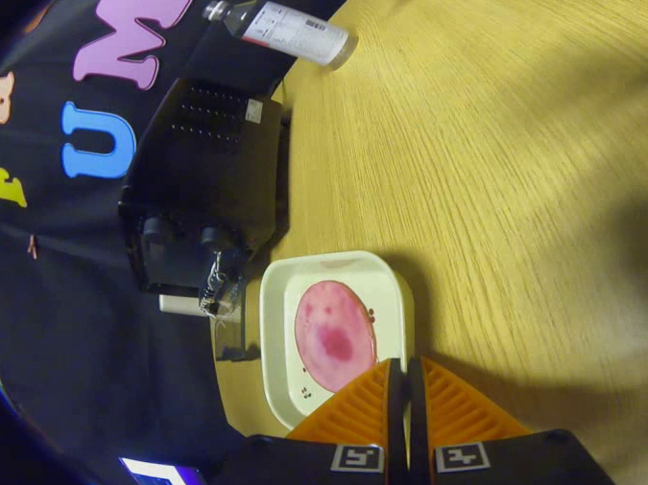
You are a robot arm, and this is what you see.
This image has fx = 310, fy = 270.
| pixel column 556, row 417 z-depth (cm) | 8.7 |
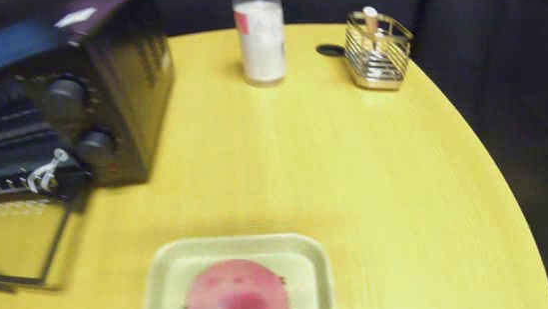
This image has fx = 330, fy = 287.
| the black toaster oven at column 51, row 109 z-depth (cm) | 22.0 |
